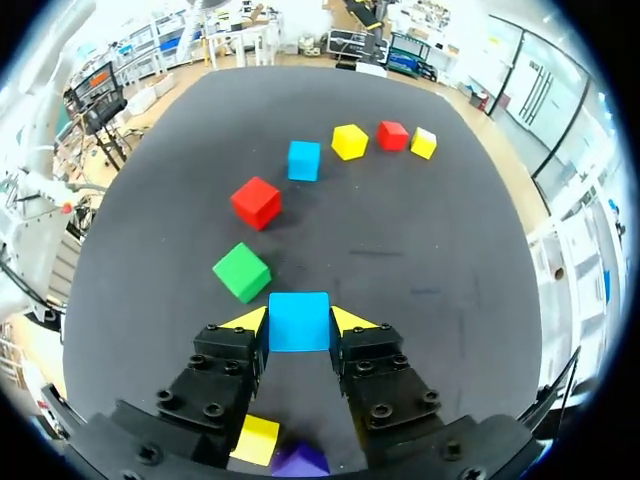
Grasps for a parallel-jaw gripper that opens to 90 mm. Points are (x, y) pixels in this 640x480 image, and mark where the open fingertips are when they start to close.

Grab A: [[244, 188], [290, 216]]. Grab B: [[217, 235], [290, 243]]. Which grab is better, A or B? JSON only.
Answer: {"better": "A", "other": "slips"}

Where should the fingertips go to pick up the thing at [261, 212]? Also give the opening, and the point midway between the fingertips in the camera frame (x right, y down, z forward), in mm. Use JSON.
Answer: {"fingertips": [[224, 211], [293, 216]], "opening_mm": 67, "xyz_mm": [-45, -18, 191]}

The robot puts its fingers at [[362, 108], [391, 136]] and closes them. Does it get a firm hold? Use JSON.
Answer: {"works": false, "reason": "finger_hits_object"}

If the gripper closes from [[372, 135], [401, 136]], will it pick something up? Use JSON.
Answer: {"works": true}

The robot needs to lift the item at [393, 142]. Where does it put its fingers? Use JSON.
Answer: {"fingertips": [[373, 124], [408, 158]]}

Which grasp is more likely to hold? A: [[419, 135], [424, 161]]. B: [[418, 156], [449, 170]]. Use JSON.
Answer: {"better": "A", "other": "misses"}

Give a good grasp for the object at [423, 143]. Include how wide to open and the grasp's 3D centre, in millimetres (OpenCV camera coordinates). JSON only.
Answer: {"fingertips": [[405, 140], [436, 154]], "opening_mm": 53, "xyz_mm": [168, -126, 260]}

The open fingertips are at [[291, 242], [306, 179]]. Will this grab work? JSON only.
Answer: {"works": false, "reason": "finger_hits_object"}

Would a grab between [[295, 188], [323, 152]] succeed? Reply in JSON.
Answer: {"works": true}

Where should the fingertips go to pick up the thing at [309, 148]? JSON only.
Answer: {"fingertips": [[279, 164], [328, 169]]}

